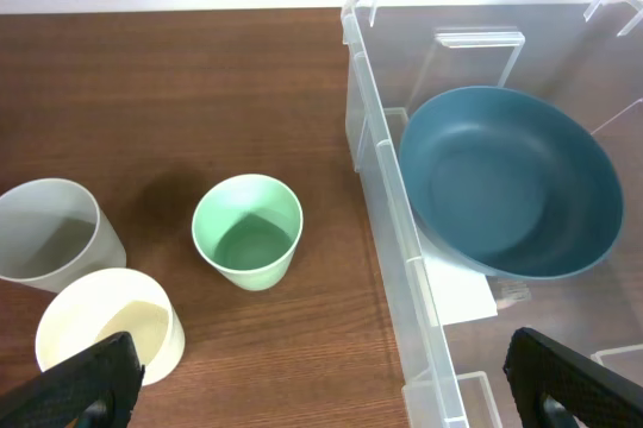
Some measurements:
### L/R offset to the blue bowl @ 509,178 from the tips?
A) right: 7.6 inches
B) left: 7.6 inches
A

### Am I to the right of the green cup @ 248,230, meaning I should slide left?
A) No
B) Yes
B

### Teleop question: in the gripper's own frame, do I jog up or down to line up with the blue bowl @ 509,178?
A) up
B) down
B

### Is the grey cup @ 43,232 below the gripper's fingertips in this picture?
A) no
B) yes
A

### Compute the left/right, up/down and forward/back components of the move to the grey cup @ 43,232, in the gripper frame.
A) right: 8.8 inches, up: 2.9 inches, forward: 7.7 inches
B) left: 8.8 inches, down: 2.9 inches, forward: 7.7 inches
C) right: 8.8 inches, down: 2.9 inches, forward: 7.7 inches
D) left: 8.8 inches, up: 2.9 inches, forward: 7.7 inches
B

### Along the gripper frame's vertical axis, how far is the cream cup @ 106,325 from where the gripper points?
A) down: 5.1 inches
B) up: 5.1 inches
A

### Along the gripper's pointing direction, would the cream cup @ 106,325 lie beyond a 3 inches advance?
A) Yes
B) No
A

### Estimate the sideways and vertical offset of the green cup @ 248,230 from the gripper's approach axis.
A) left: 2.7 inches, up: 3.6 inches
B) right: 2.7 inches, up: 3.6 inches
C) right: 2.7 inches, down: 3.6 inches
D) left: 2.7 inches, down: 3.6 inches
D

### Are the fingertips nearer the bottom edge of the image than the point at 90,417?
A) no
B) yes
A

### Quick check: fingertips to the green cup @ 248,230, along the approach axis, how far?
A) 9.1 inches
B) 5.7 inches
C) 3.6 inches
A

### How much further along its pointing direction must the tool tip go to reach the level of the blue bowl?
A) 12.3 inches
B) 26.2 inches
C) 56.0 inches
A

